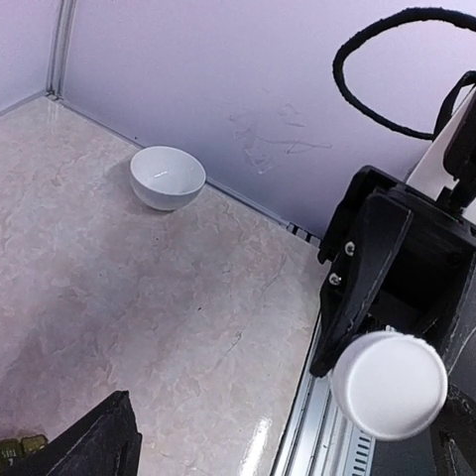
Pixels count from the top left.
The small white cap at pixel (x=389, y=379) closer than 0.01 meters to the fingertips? no
